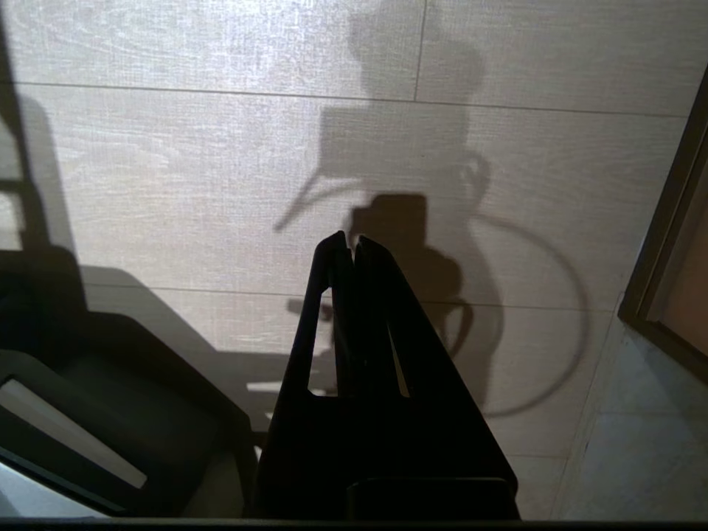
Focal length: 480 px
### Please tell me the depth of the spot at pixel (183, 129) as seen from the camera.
~42.4 centimetres.

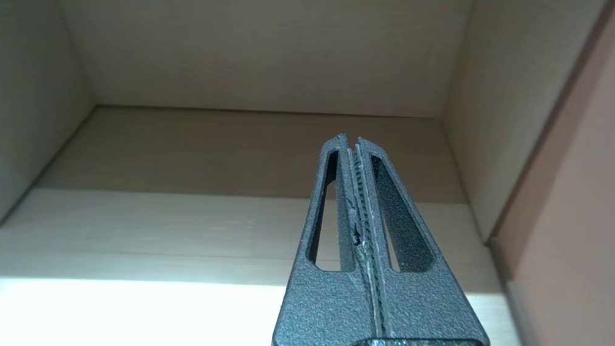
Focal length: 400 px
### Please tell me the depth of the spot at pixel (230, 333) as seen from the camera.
~79.2 centimetres.

